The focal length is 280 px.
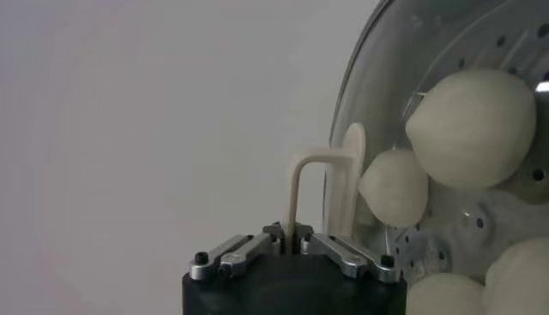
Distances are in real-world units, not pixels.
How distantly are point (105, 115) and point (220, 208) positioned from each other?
0.776 ft

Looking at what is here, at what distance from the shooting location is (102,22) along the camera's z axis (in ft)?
1.413

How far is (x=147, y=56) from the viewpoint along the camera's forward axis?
441 mm

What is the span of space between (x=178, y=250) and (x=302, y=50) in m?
0.399

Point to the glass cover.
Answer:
(360, 82)

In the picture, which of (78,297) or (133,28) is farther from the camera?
(78,297)

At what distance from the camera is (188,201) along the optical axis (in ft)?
1.565

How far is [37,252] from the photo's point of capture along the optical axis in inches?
18.57

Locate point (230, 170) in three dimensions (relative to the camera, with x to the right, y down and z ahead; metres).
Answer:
(-0.076, 0.020, 0.472)

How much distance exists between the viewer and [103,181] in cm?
46.3

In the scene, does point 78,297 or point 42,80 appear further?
point 78,297

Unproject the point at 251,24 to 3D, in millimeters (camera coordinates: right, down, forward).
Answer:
(-38, -213, 446)

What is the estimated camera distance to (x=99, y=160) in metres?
0.458

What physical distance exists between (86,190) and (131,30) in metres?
0.269

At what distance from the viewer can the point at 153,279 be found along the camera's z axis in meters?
0.497

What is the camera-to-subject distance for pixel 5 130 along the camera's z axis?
0.442m

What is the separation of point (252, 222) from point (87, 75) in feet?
1.173

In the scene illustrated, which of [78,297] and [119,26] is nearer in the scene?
[119,26]
